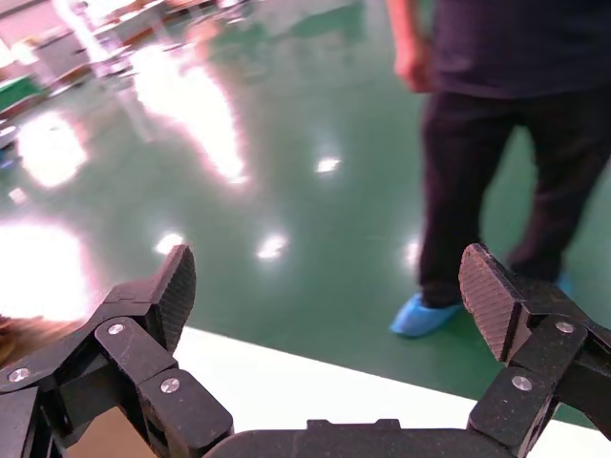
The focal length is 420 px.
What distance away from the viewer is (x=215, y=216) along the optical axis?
2.252 metres

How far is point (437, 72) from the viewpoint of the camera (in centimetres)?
88.0

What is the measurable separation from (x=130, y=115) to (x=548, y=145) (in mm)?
4097

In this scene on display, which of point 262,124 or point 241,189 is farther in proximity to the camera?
point 262,124

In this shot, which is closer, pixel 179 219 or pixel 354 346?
pixel 354 346

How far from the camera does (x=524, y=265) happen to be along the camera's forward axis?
1.226 metres

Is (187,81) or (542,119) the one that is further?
(187,81)

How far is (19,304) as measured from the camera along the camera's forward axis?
7.175 ft

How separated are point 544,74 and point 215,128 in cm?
276.0

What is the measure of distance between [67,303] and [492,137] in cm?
205.2

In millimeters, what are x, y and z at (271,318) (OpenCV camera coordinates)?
(-130, 341, 1585)

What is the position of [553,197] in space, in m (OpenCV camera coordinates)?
(0.608, -0.076, 1.027)

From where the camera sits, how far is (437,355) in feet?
4.166

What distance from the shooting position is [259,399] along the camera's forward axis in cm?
58.4

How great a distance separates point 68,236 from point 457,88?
2.561 metres

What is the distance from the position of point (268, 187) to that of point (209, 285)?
716 mm

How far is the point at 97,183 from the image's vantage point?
3.117m

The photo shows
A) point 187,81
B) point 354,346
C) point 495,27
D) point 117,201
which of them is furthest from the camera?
point 187,81

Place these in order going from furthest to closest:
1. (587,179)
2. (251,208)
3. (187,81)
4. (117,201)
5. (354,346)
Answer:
1. (187,81)
2. (117,201)
3. (251,208)
4. (354,346)
5. (587,179)

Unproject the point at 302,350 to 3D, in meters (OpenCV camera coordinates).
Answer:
(-0.012, 0.421, 1.434)

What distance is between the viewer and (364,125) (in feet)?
8.360

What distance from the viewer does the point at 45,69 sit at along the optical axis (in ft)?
18.117

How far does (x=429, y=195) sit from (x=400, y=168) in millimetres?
1093
